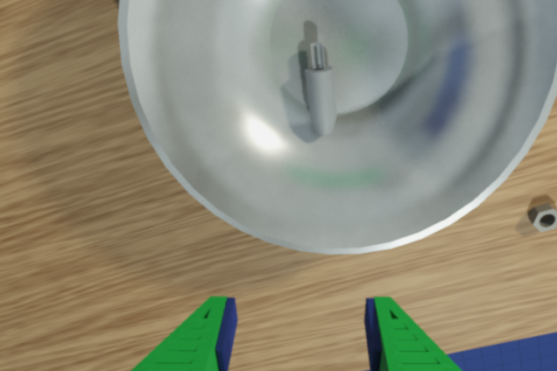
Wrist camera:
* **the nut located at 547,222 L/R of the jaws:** right
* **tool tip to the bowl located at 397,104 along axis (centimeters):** 13.3
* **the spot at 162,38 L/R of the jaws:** left
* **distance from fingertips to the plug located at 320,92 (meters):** 0.122
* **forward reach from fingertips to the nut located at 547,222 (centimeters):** 13.2
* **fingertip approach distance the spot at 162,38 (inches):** 4.2
